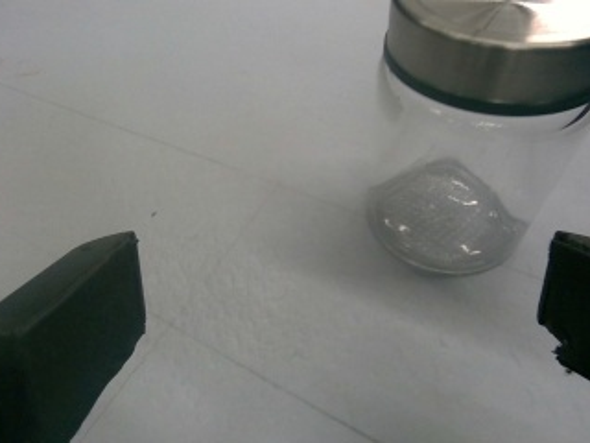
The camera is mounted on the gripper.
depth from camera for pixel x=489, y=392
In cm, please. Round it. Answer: 15 cm
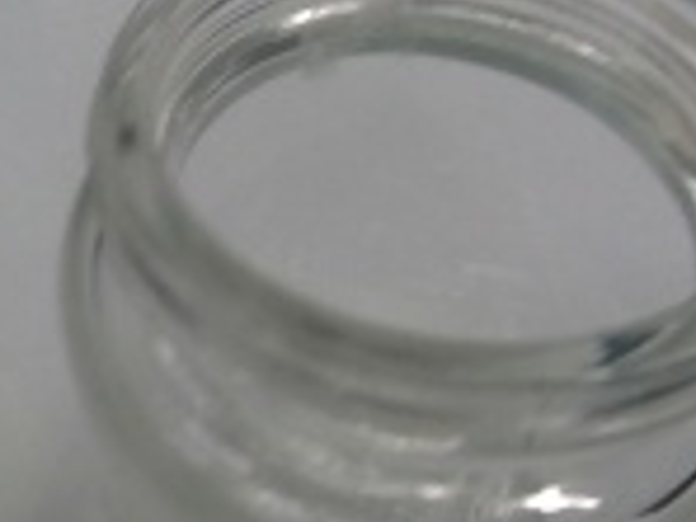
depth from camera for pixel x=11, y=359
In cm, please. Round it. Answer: 19 cm
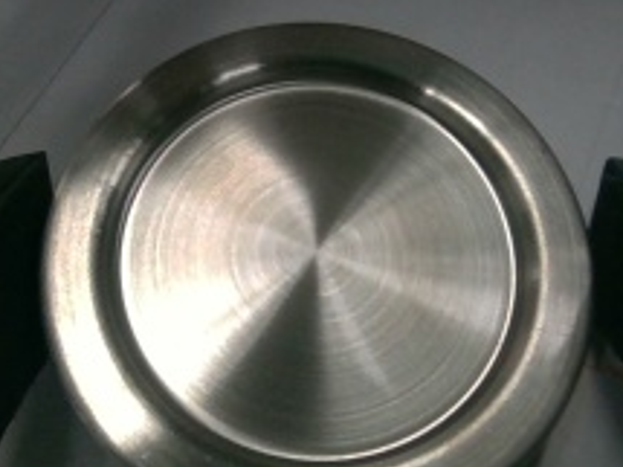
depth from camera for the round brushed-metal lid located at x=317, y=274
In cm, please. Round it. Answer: 7 cm
